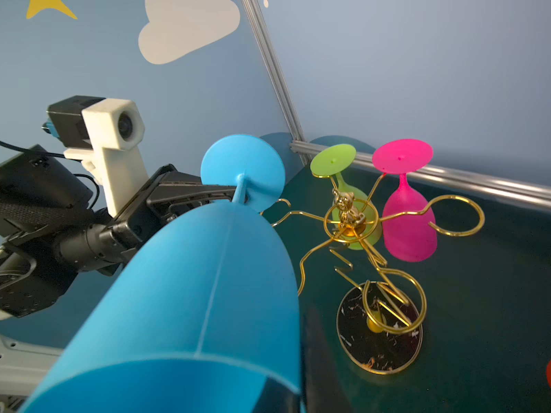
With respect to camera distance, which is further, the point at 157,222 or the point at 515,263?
the point at 515,263

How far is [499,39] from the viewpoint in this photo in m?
0.34

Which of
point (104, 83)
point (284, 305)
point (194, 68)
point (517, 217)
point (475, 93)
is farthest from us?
point (194, 68)

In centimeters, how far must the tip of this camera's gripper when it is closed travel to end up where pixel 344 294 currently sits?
48.4

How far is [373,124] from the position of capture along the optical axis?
64.4cm

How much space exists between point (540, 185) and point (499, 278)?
7.59 inches

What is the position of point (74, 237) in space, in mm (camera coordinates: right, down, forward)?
(-185, 26, 237)

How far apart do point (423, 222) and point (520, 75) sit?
31.4cm

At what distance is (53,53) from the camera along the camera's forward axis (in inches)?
20.39

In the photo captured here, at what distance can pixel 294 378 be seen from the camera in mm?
65

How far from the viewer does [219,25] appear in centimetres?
67.3

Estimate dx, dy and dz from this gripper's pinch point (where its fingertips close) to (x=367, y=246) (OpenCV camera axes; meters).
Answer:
(0.111, 0.004, 0.193)

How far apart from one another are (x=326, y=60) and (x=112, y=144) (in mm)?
617

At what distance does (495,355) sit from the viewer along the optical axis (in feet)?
1.18

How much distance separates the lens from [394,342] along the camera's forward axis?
0.42 m

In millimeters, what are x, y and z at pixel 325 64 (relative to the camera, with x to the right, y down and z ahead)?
(147, -384, 632)

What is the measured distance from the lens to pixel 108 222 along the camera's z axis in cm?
22.0

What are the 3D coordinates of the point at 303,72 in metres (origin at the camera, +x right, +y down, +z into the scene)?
(0.092, -0.406, 0.714)

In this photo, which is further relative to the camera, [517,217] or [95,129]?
[517,217]

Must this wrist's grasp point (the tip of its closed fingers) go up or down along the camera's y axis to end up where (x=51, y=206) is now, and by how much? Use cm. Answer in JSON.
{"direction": "up", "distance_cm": 4.4}

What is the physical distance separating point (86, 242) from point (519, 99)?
671mm

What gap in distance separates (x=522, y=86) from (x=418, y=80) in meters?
0.18

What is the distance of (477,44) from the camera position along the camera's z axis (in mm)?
369

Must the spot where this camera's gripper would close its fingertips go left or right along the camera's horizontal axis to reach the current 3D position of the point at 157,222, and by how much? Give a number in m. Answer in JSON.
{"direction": "left", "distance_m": 0.106}

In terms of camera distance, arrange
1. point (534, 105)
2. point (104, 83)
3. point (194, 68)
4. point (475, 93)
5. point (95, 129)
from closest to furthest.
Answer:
point (95, 129)
point (534, 105)
point (475, 93)
point (104, 83)
point (194, 68)

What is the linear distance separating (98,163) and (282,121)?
2.524 ft
